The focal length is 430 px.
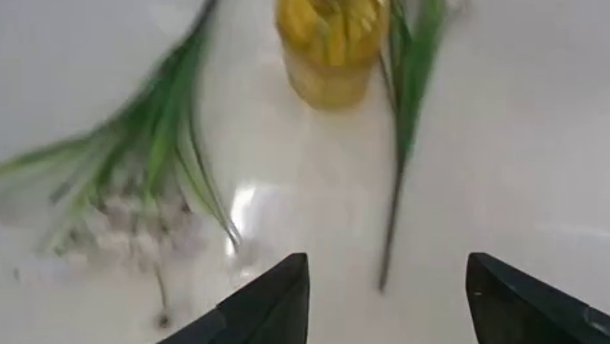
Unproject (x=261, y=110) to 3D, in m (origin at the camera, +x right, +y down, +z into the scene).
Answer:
(-0.032, -0.047, 0.335)

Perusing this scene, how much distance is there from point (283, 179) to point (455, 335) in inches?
6.85

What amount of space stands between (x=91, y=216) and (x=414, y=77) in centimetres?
26.1

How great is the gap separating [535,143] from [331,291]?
199mm

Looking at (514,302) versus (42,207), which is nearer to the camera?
(514,302)

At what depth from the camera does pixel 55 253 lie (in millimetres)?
321

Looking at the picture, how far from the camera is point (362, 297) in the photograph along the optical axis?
0.310 m

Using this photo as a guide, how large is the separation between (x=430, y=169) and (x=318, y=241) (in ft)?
0.337

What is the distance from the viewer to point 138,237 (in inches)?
12.64

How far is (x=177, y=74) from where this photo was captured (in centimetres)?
33.4

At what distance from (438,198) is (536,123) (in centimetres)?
10.2

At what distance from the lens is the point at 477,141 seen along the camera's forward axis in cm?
32.6

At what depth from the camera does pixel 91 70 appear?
0.343 metres

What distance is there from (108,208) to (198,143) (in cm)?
8.0

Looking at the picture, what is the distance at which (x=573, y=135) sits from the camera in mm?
324

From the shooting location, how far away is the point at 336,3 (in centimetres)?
22.5

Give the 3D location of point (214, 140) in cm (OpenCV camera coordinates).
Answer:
(-6.7, -2.3, 33.2)

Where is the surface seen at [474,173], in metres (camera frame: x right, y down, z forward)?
(0.133, 0.001, 0.322)

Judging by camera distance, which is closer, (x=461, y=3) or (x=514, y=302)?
(x=514, y=302)

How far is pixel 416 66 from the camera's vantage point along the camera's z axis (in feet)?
1.067

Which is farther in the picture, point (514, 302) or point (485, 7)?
point (485, 7)
